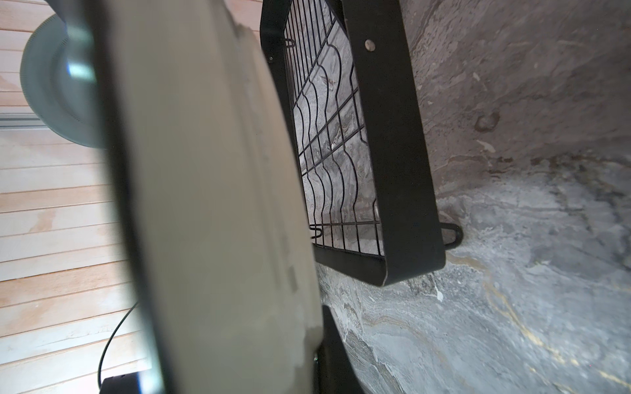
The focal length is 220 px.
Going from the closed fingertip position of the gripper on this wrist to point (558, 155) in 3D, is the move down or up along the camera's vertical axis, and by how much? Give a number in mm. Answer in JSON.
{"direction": "up", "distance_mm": 68}

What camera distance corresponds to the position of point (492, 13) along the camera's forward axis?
0.419ft

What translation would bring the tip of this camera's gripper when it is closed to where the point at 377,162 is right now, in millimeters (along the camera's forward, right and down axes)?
(46, 50, -69)

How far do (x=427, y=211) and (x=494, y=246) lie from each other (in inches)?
1.73

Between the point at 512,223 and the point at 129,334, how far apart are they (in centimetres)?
92.3

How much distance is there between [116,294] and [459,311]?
0.882 metres

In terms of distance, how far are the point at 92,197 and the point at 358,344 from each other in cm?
87.7

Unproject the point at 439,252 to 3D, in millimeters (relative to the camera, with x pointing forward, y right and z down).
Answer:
(148, 94, 37)

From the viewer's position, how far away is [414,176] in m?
0.148

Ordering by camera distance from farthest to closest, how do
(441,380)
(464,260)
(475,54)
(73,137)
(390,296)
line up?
(73,137) → (390,296) → (441,380) → (464,260) → (475,54)

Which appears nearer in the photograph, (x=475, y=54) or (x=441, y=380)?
(x=475, y=54)

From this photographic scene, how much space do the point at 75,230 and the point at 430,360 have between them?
95.4 centimetres

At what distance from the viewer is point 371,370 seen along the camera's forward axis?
30.1cm

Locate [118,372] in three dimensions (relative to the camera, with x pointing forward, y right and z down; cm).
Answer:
(64.8, -53.1, 49.6)

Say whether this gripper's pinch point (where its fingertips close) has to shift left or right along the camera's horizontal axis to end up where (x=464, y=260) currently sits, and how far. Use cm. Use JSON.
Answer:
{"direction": "right", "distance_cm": 12.1}

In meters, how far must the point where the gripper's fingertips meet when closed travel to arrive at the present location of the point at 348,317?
0.305

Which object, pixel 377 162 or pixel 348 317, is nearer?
pixel 377 162

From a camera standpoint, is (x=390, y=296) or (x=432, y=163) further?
(x=390, y=296)

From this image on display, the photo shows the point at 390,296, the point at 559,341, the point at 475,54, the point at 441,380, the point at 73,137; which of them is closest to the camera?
the point at 559,341

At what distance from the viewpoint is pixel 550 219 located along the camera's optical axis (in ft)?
0.373

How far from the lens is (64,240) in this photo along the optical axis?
26.65 inches

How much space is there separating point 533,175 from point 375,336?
9.79 inches

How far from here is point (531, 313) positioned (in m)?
0.126

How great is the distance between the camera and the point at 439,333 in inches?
7.40

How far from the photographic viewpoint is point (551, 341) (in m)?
0.119

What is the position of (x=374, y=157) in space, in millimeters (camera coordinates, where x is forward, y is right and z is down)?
(140, 47, -22)

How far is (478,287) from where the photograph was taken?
0.500ft
